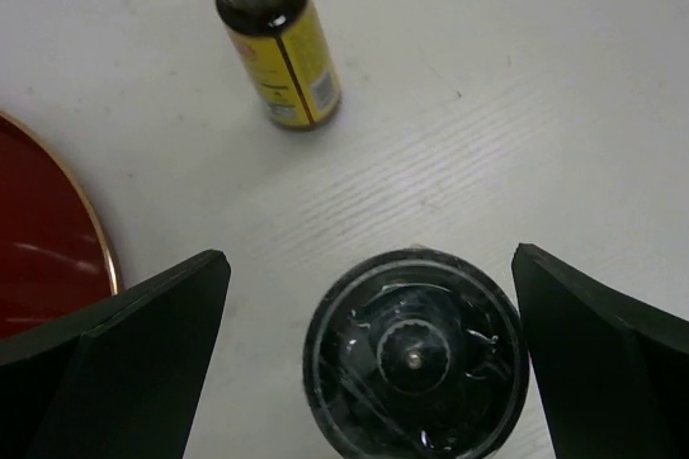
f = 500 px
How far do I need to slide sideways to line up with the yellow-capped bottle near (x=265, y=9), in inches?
About 1.5 in to the left, I think.
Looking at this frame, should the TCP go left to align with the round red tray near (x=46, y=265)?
Yep
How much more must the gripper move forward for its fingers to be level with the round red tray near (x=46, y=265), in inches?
Looks like 2.6 in.
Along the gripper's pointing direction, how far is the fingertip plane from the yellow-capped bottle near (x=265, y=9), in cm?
About 8.9 cm.
